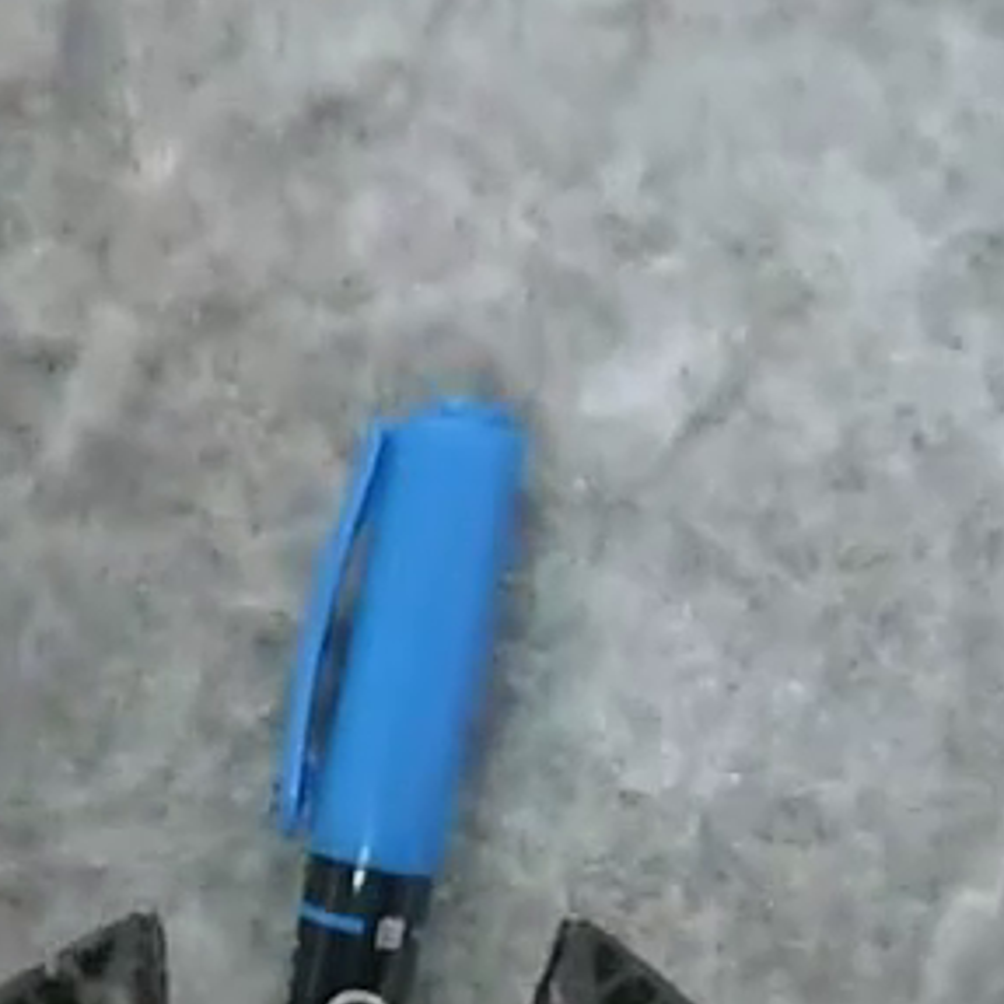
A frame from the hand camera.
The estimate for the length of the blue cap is 4.0cm.
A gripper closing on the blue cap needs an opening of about 1.7cm.
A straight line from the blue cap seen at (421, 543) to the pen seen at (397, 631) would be 0.8cm long.
